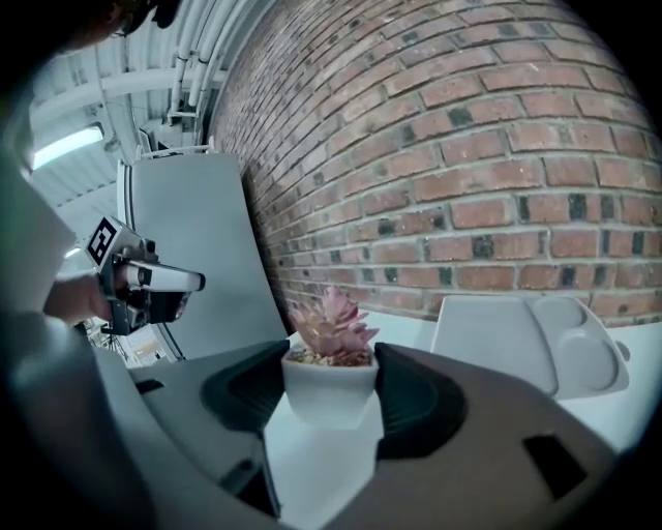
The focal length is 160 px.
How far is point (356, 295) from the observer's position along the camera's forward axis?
462 mm

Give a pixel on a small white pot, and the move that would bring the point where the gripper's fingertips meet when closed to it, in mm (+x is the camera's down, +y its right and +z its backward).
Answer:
[329, 384], offset (9, 5, 38)

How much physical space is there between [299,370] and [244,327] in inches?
28.99

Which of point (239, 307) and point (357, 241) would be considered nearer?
point (357, 241)

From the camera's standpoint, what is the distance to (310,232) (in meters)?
0.51

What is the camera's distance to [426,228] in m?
0.28

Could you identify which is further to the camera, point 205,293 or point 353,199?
point 205,293

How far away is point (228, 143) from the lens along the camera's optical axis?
831 millimetres

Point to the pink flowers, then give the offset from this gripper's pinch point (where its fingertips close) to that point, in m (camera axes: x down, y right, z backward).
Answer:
[331,323], offset (-0.021, 0.006, 0.024)

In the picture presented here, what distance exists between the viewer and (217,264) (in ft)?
1.88

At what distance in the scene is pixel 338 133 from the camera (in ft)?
1.06

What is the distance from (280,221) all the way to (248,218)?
0.637 feet

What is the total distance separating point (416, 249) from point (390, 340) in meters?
0.20

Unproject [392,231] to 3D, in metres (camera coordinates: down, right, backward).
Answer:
(-0.073, 0.131, -0.328)

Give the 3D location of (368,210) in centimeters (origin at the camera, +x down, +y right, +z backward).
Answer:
(-12.6, 8.3, -34.9)

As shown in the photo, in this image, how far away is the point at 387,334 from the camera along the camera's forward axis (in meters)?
0.33

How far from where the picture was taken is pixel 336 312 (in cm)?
8.8

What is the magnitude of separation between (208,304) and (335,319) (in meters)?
0.70

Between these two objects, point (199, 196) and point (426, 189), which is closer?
point (426, 189)
